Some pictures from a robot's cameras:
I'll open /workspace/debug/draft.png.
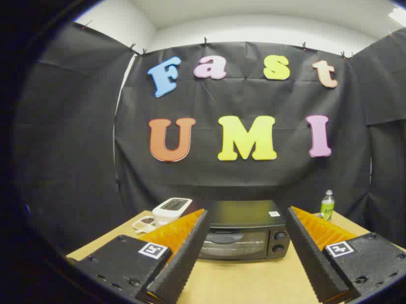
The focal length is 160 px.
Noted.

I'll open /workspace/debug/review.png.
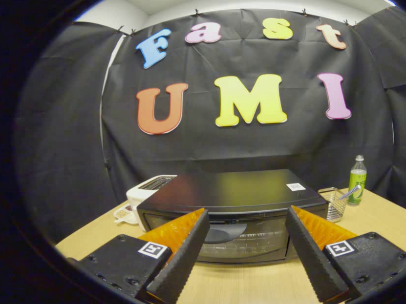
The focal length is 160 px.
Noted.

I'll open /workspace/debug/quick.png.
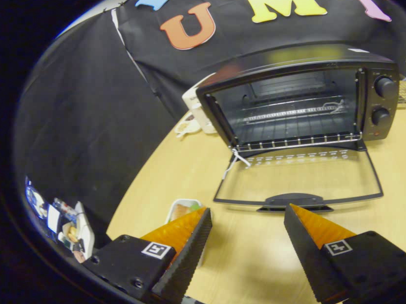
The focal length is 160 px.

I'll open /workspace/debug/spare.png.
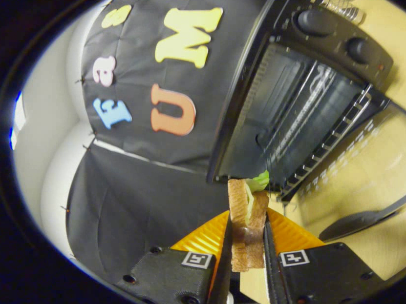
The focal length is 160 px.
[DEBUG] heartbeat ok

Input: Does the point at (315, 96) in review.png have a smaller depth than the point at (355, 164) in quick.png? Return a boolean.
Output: false
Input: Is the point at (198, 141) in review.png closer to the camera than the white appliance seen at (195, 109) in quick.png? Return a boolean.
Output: false
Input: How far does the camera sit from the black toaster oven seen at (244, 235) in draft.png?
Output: roughly 35.6 centimetres
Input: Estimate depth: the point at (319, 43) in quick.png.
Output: roughly 34.9 centimetres
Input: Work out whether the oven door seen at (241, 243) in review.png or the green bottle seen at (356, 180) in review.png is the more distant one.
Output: the green bottle
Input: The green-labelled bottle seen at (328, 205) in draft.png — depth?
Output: roughly 47.1 centimetres
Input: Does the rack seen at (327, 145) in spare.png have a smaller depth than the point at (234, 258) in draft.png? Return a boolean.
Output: true
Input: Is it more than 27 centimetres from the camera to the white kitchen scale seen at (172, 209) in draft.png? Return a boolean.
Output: true
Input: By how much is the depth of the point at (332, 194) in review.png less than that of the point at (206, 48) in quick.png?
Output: 24.6 centimetres
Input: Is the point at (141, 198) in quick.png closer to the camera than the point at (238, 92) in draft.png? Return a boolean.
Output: true
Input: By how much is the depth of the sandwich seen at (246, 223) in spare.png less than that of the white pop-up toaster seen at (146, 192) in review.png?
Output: 29.9 centimetres
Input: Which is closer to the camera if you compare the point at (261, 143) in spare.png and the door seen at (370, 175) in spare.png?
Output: the door seen at (370, 175) in spare.png
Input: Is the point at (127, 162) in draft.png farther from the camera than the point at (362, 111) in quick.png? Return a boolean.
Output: true
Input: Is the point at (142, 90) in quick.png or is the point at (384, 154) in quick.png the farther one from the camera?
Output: the point at (142, 90) in quick.png
